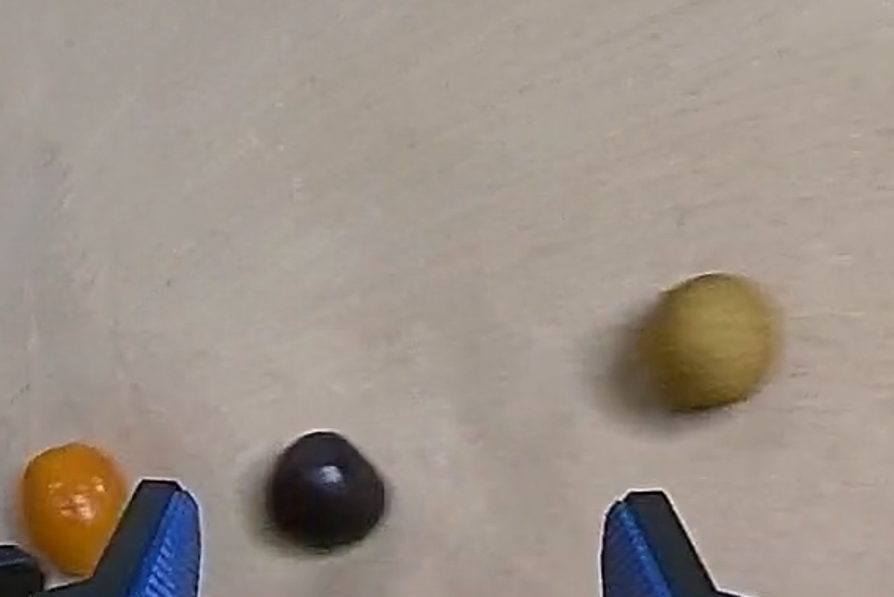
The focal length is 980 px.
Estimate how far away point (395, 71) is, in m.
0.210
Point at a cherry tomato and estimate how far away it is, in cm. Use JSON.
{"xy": [73, 489], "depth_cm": 18.7}
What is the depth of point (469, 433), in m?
0.180
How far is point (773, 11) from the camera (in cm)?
18.7
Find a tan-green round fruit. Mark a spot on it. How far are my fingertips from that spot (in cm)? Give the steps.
Where the fingertips would meet: at (395, 537), depth ≈ 12.9 cm
Tan-green round fruit: at (712, 331), depth ≈ 15.9 cm
Forward = object depth - fingertip depth = 15.9 - 12.9 = 3.0 cm
Right of the fingertips ≈ 5.4 cm
Down from the fingertips ≈ -2.6 cm
Straight-line distance = √(forward² + right² + down²) = √(3.0² + 5.4² + (-2.6)²) = 6.7 cm
